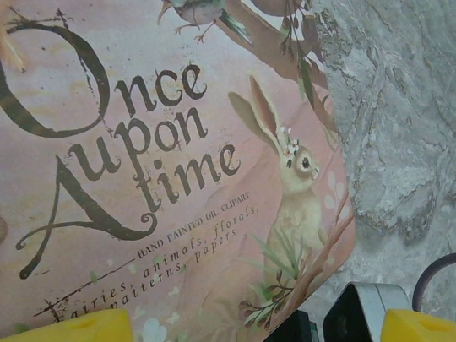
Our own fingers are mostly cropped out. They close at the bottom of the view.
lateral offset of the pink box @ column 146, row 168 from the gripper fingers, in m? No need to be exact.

0.03 m left

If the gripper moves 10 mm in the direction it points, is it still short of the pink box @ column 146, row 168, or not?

yes

